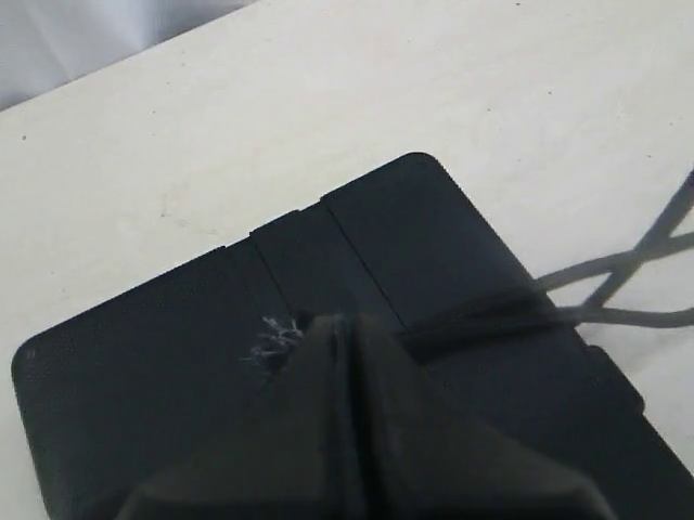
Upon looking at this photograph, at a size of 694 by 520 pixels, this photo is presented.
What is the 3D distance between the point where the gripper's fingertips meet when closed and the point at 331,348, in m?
0.03

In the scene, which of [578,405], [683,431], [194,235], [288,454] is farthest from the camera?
[194,235]

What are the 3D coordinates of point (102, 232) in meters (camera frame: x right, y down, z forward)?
(-0.155, -0.002, 0.343)

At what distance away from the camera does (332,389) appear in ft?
0.27

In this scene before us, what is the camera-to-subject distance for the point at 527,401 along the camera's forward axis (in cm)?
21.0

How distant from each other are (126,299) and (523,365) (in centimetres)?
17.1

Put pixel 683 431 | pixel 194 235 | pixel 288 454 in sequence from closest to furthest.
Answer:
pixel 288 454, pixel 683 431, pixel 194 235

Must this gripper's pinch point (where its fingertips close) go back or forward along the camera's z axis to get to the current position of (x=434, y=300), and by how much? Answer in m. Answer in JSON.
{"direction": "forward", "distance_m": 0.111}

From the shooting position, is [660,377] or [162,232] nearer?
[660,377]

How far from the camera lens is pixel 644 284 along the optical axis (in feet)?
0.96

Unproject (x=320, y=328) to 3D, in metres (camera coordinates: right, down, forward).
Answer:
(-0.005, 0.019, 0.107)

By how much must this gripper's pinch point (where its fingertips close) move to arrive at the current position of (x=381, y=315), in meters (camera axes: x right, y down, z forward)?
(0.014, 0.002, 0.108)

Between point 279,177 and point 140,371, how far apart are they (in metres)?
0.17

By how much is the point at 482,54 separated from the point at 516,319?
0.25m

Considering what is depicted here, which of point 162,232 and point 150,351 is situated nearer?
point 150,351

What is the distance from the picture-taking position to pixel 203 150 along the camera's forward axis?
1.228ft

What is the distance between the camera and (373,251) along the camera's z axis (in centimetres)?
24.3

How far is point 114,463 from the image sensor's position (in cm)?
20.3

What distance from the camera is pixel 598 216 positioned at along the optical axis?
1.052 feet

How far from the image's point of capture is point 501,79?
38.9cm

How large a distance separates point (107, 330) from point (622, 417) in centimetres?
21.0

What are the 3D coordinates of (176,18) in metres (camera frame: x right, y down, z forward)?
(-0.131, -0.168, 0.417)

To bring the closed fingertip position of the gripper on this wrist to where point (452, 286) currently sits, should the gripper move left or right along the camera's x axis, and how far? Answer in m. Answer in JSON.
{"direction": "right", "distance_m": 0.045}

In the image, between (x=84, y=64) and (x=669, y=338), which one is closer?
(x=669, y=338)

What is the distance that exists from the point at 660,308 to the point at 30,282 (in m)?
0.36

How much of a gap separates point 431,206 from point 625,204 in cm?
14.8

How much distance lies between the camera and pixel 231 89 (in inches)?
15.88
